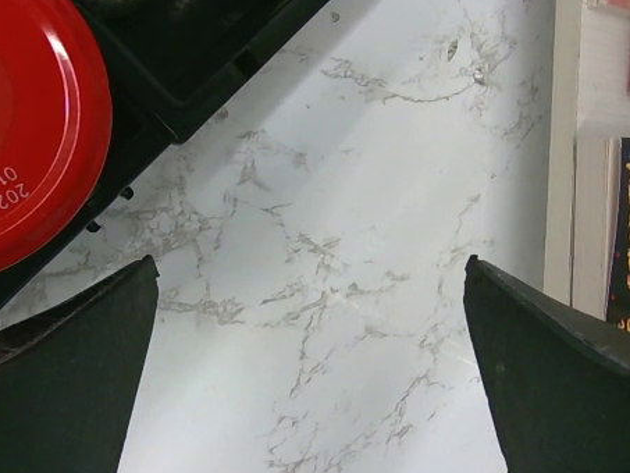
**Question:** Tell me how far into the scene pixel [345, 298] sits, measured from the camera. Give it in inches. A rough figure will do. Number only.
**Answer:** 12

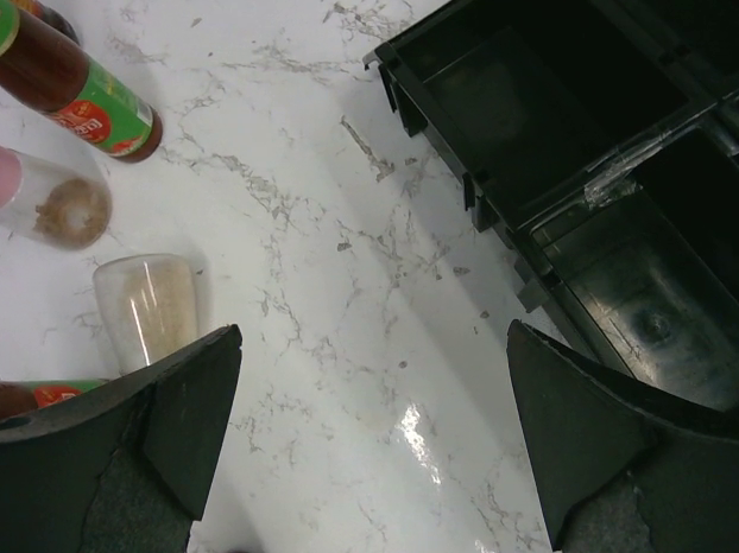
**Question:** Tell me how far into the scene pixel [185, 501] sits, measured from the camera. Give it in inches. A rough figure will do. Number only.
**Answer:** 4

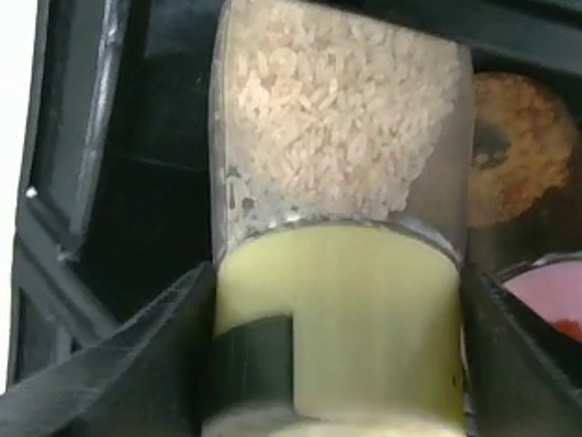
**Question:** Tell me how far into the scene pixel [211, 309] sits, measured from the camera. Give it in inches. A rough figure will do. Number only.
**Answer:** 6

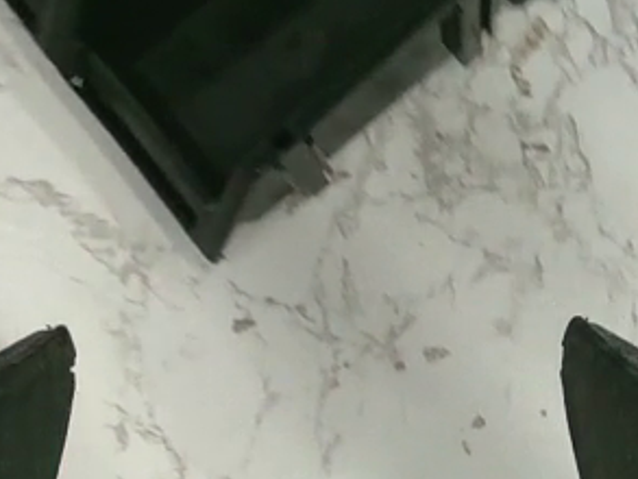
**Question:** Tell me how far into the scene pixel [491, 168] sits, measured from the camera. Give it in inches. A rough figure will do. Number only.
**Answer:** 15

